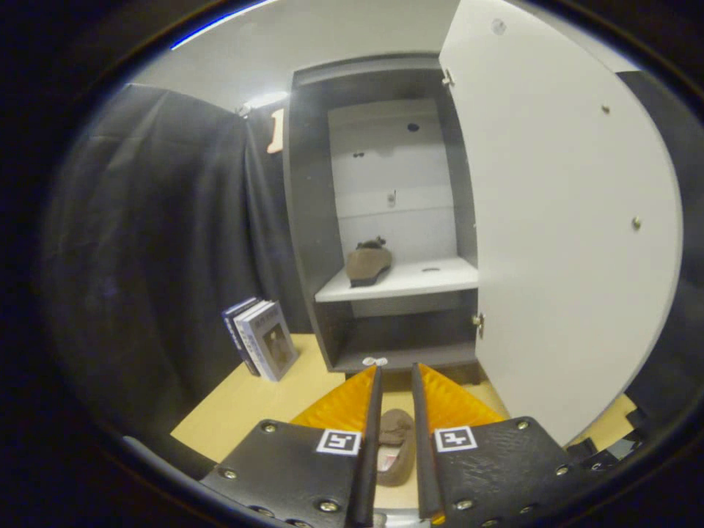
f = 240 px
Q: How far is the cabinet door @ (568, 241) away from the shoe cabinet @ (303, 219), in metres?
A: Straight line: 0.440 metres.
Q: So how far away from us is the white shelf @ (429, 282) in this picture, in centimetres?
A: Somewhere near 45.3 centimetres.
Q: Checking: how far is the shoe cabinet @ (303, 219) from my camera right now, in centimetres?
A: The camera is 47.1 centimetres from the shoe cabinet @ (303, 219).
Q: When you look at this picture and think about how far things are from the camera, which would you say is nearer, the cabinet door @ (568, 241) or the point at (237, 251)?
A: The cabinet door @ (568, 241) is nearer.
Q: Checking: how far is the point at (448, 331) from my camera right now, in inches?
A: The point at (448, 331) sits about 22.8 inches away.
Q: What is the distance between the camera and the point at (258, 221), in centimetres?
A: It's roughly 95.3 centimetres from the lens.
